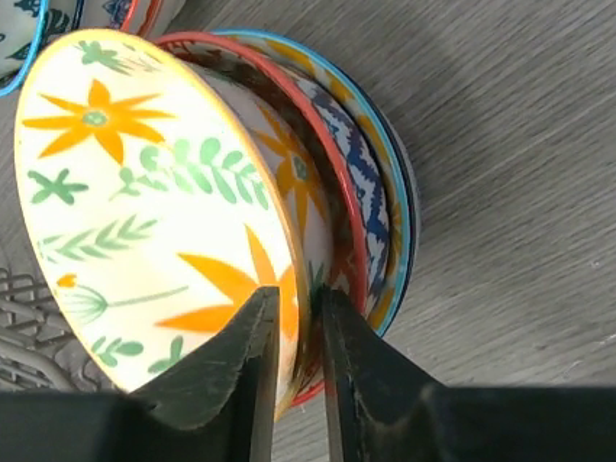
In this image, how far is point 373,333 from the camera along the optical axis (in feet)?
0.351

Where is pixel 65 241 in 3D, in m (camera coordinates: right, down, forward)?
(-0.081, 0.003, 0.190)

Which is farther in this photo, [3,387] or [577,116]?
[3,387]

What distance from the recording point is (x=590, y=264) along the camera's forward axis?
0.637 ft

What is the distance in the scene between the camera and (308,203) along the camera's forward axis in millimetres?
136

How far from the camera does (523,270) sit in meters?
0.206

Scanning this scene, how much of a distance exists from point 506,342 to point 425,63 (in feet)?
0.359

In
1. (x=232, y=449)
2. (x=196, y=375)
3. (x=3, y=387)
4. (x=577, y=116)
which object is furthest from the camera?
(x=3, y=387)

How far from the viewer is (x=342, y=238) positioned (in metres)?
0.147

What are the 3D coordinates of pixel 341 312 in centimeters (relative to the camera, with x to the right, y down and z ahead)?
(0.7, 1.7, 12.1)

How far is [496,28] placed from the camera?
20.0 cm

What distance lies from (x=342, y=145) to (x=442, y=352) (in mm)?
116

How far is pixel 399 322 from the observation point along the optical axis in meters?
0.235

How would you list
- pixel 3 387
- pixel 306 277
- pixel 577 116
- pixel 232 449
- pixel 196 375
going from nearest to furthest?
pixel 232 449 < pixel 196 375 < pixel 306 277 < pixel 577 116 < pixel 3 387

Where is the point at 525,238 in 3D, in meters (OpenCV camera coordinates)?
(0.078, 0.003, 0.204)

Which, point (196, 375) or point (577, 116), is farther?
point (577, 116)

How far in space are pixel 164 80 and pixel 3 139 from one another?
25.6cm

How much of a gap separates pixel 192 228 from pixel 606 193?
140 millimetres

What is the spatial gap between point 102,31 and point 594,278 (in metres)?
0.172

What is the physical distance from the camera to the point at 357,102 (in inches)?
6.16

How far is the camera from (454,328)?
223 millimetres

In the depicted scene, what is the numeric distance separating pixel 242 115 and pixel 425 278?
0.119 metres

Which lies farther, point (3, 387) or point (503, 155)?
point (3, 387)
